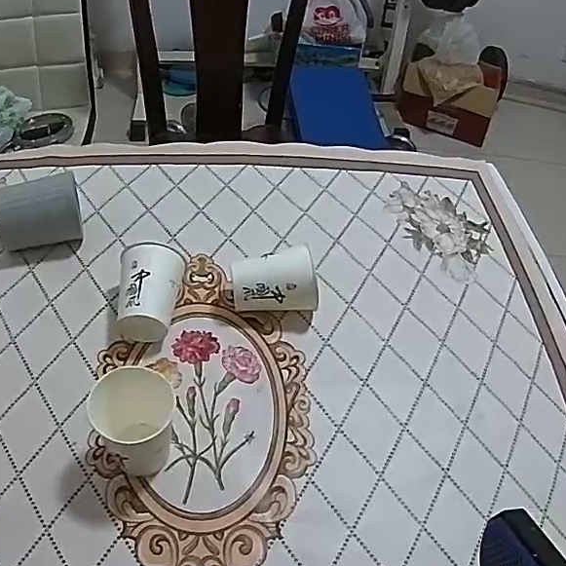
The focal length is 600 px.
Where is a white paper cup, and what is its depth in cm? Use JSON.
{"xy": [150, 266], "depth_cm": 62.3}
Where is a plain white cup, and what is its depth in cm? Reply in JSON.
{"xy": [129, 407], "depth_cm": 51.4}
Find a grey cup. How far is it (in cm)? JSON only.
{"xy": [31, 213], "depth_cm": 67.2}
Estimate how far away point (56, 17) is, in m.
1.340
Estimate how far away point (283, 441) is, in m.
0.575
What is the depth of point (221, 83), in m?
1.388
